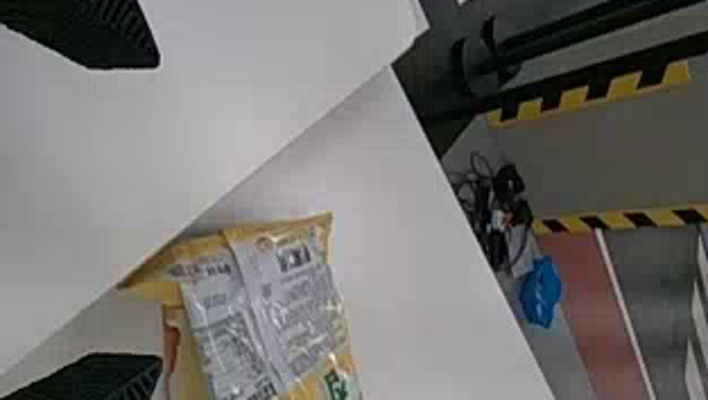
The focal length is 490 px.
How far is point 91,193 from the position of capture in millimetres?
283

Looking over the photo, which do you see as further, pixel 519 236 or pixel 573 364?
pixel 573 364

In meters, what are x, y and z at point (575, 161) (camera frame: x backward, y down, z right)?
(-2.211, -0.171, 0.985)

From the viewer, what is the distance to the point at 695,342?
5.346 m

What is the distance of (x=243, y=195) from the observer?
1.456 ft

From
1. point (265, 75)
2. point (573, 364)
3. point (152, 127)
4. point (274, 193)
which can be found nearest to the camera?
point (152, 127)

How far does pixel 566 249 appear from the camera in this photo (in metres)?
2.505

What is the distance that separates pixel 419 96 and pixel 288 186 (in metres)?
1.553

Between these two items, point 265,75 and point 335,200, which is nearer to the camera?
point 265,75

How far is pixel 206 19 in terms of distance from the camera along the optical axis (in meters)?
0.359

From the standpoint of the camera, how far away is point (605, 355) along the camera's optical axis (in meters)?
3.294

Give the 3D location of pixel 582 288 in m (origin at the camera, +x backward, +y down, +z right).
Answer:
(-2.755, 0.493, 1.271)

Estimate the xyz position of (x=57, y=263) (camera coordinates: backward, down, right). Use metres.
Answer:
(-0.265, 0.035, -0.164)

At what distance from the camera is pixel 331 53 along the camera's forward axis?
455 millimetres

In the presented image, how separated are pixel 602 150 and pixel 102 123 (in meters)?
2.200

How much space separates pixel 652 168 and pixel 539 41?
2.294ft

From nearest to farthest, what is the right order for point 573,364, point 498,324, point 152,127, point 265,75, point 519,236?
point 152,127 < point 265,75 < point 498,324 < point 519,236 < point 573,364

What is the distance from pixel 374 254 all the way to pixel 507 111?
6.291 ft

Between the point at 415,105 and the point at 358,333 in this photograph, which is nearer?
the point at 358,333

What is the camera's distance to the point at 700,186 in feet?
6.458

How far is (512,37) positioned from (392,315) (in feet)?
7.520

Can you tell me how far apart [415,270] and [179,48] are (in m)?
0.354

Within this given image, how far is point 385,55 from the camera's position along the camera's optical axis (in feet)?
1.700
